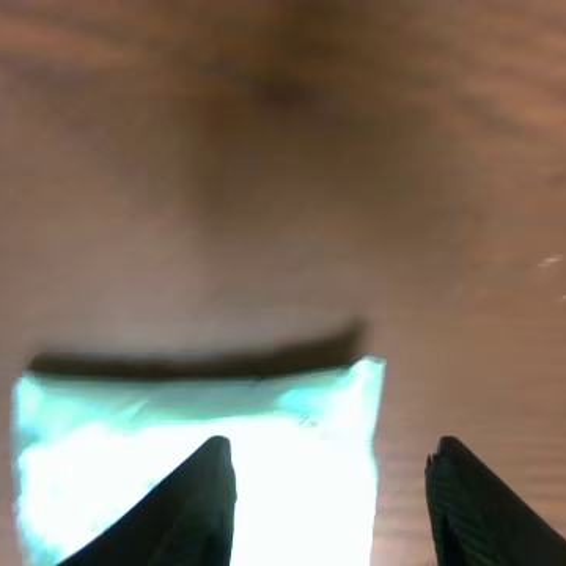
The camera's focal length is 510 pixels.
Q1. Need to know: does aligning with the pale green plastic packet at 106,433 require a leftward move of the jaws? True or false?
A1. True.

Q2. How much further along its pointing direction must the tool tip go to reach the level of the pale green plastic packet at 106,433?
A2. Something like 6.0 centimeters.

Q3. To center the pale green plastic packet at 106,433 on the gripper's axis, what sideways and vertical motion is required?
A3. Shift 7.4 centimeters left and 4.8 centimeters down.

